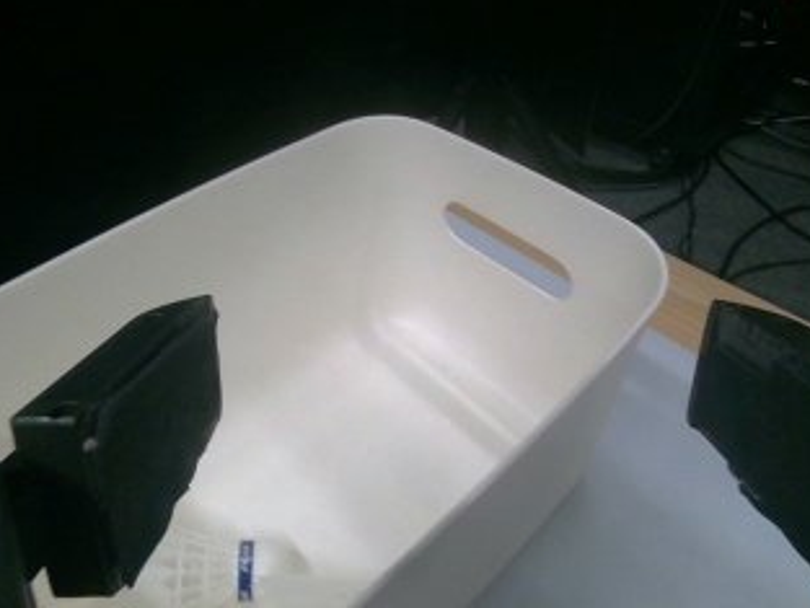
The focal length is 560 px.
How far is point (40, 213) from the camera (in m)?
1.01
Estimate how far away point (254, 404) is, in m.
0.34
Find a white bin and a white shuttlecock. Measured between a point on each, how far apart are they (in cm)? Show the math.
White bin: at (433, 291), depth ≈ 34.1 cm
White shuttlecock: at (205, 573), depth ≈ 24.4 cm
Gap across the image ≈ 16.3 cm
Depth gap = 34.1 - 24.4 = 9.7 cm
Straight-line distance = √(gap across the image² + depth gap²) = √(16.3² + 9.7²) = 19.0 cm
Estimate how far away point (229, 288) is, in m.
0.29
